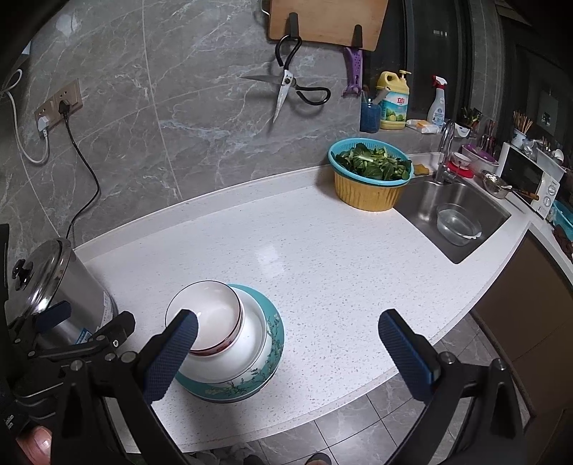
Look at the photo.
Q1. Guess how far the point at 226,202 is from the lens.
A1. Approximately 22.5 inches.

Q2. Depth order question: does the point at 331,188 come after the point at 266,136 going away from the camera?
A2. Yep.

Q3. Depth estimate for the point at 363,151, please.
A3. Approximately 21.5 inches.

Q4. Can you tell me whether the point at 361,428 or the point at 330,92 is closer to the camera?
A4. The point at 330,92.

